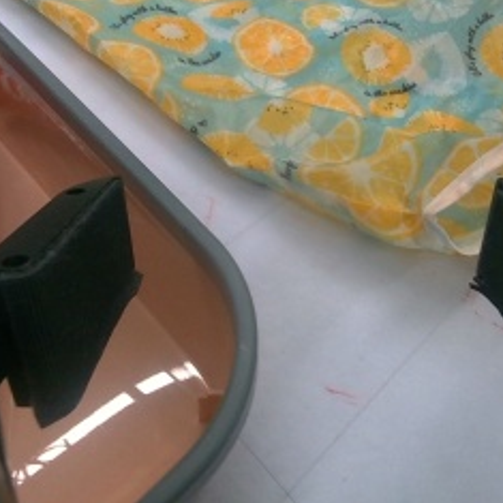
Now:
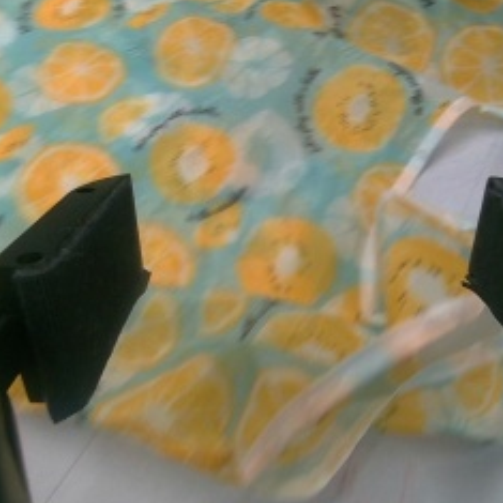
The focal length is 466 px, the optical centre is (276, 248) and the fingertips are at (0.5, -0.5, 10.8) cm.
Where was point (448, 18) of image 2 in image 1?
out of view
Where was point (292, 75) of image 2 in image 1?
[470, 13]
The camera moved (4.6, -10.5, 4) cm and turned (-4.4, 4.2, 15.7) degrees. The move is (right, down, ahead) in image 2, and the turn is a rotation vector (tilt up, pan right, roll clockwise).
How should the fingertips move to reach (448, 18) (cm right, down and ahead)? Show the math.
Same point in image 1: out of view, so can't triangulate
Estimated depth ~ 26.1 cm
Right of the camera = (x - centre x) * depth / focal length = (448 - 276) * 26.1 / 466 = 9.6 cm
Down from the camera = (y - centre y) * depth / focal length = (18 - 248) * 26.1 / 466 = -12.9 cm
Offset = (right, down, depth) - fingertips = (9.6, -12.9, 26.1) - (0.5, -0.5, 10.8) = (9.1, -12.4, 15.3) cm
Would closing now pinch that exact spot? no
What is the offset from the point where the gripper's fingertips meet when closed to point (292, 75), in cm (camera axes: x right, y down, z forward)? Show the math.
Same point in image 1: (470, 13)
Lens distortion: small
Corrected for the turn = (470, 13) rotated by (4.4, -4.2, -15.7) degrees = (363, -68)
Shift in y = -68 - 75 = -143 px
Pixels from centre = -68 - 248 = -316 px
Depth = (focal length * move down - pixels from centre * move ahead) / shift = (466 * (-10.5) - (-316) * 4) / (-143) = (-4893 - (-1264)) / (-143) = -3629 / (-143) = 25.4 cm
Right of the camera = (x - centre x) * depth / focal length = (292 - 276) * 25.4 / 466 = 0.9 cm
Down from the camera = (y - centre y) * depth / focal length = (75 - 248) * 25.4 / 466 = -9.4 cm
Offset = (right, down, depth) - fingertips = (0.9, -9.4, 25.4) - (0.5, -0.5, 10.8) = (0.4, -8.9, 14.6) cm
Would closing now pinch that exact spot? no
